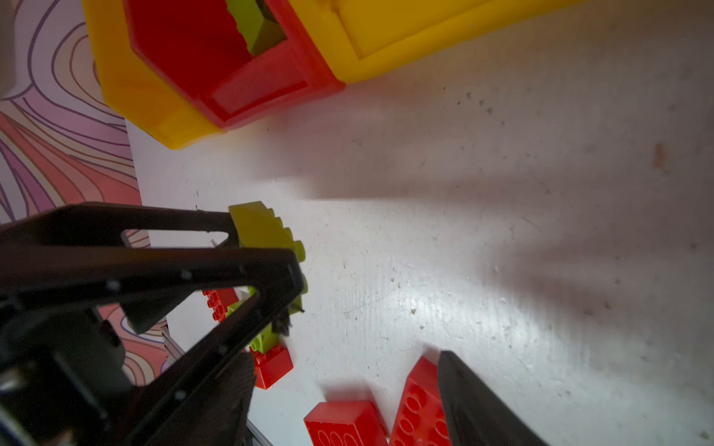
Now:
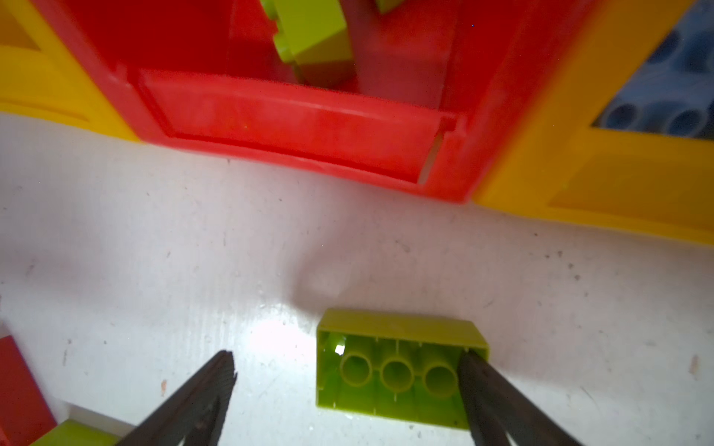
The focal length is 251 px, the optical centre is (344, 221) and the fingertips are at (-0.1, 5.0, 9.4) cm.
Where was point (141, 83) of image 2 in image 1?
[206, 98]
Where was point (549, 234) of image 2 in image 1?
[455, 82]
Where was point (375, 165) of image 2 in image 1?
[288, 86]
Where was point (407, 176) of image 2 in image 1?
[302, 84]
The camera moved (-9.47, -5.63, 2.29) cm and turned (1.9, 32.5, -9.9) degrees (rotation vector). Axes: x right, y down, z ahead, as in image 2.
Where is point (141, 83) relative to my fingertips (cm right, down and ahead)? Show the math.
Match in image 1: (206, 98)
Lens distortion: small
Without the rotation = (206, 98) rotated by (-1.9, -32.5, 9.9) degrees = (-47, -32)
Shift in x = -47 − 141 = -188 px
Pixels from centre = -47 − 344 = -391 px
Depth = (focal length × move right − pixels from centre × move ahead) ÷ shift = (251 × (-9.47) − (-391) × 2.29) ÷ (-188) = (-2376.97 − (-895.39)) ÷ (-188) = -1481.58 ÷ (-188) = 7.9 cm
Right of the camera ≈ -6.4 cm
Down from the camera ≈ -4.1 cm
Offset = (right, down, depth) − fingertips = (-6.4, -4.1, 7.9) − (-0.1, 5.0, 9.4) = (-6.3, -9.1, -1.5) cm
If I closed now, would that point be between the fingertips? no
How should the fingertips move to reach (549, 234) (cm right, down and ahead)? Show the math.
Match in image 1: (455, 82)
Lens distortion: small
Without the rotation = (455, 82) rotated by (-1.9, -32.5, 9.9) degrees = (325, 112)
Shift in x = 325 − 549 = -224 px
Pixels from centre = 325 − 344 = -19 px
Depth = (focal length × move right − pixels from centre × move ahead) ÷ shift = (251 × (-9.47) − (-19) × 2.29) ÷ (-224) = (-2376.97 − (-43.51)) ÷ (-224) = -2333.46 ÷ (-224) = 10.4 cm
Right of the camera = (x − centre x) × depth ÷ focal length = (549 − 344) × 10.4 ÷ 251 = 8.5 cm
Down from the camera = (y − centre y) × depth ÷ focal length = (234 − 221) × 10.4 ÷ 251 = 0.5 cm
Offset = (right, down, depth) − fingertips = (8.5, 0.5, 10.4) − (-0.1, 5.0, 9.4) = (8.6, -4.5, 1.0) cm
If I closed now, would that point be between the fingertips? no
